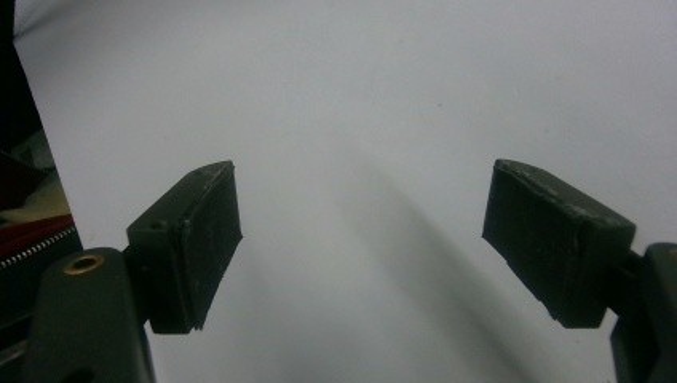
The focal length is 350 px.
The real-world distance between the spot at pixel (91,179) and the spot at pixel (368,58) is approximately 18.0 centimetres.
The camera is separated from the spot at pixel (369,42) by 19.8 centimetres.
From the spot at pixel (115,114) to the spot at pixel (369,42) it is 17.2 centimetres.
